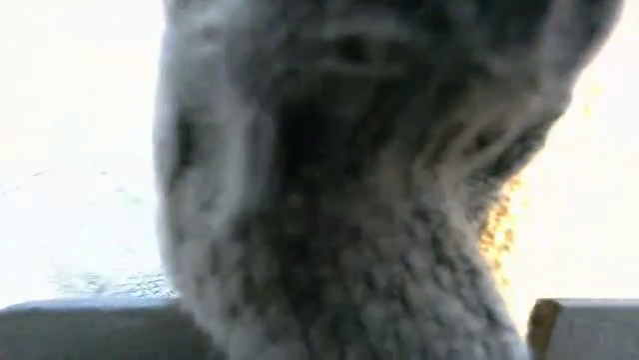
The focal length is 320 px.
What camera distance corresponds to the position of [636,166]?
0.178 meters

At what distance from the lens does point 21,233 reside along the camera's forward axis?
0.895 ft

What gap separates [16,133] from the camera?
296 millimetres

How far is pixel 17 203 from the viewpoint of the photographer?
281mm
